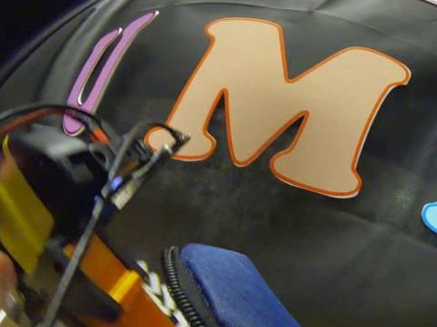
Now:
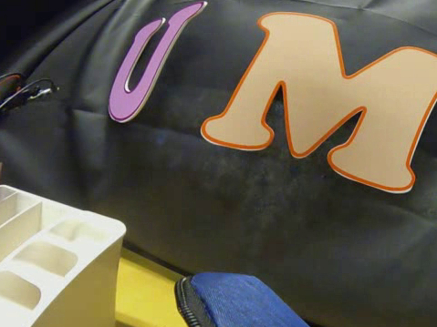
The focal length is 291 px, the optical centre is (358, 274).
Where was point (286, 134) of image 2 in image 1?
[227, 142]
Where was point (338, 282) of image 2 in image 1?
[287, 293]
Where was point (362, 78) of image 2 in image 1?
[305, 81]
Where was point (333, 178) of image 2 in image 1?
[277, 185]
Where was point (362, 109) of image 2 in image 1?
[305, 113]
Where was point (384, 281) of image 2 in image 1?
[335, 289]
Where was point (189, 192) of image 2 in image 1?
[135, 206]
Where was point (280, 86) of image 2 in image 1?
[222, 93]
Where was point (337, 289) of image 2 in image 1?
[287, 299]
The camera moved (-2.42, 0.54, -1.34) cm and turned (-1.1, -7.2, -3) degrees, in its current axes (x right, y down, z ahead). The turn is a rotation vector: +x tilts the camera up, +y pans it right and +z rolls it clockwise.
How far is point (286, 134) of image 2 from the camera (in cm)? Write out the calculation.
Same point in image 1: (227, 142)
Lens distortion: too large to triangulate
Depth ≈ 39.9 cm
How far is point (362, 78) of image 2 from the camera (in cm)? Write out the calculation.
Same point in image 1: (305, 81)
Lens distortion: too large to triangulate
Depth ≈ 35.9 cm
